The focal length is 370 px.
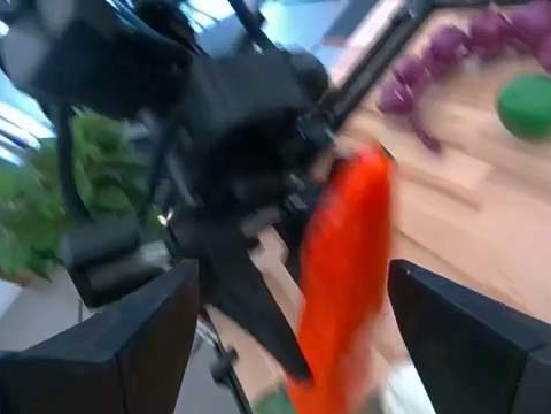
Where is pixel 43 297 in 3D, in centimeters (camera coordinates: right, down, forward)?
(-241.9, 93.7, 376.6)

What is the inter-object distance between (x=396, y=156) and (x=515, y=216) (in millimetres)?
207

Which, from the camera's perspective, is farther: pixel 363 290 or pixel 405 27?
pixel 405 27

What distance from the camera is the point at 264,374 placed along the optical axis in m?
0.553

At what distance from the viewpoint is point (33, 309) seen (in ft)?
12.309

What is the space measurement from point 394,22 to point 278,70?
695mm

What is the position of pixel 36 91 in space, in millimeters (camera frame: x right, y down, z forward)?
(-117, -56, 177)

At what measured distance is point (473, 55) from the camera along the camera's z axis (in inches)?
22.65

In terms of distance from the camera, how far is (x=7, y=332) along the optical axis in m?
3.916

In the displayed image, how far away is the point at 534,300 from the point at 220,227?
356 mm

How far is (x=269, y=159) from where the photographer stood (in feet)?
0.656

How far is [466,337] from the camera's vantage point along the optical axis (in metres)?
0.073

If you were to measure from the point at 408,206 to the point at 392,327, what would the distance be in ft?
0.565

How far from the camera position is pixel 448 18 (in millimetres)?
675

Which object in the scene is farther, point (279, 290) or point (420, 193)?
point (279, 290)

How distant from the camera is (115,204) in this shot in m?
0.416

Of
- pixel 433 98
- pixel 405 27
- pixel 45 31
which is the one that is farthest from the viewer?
pixel 405 27

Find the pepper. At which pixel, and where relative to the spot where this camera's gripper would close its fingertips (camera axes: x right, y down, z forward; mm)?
(347,276), offset (19, 6, 29)
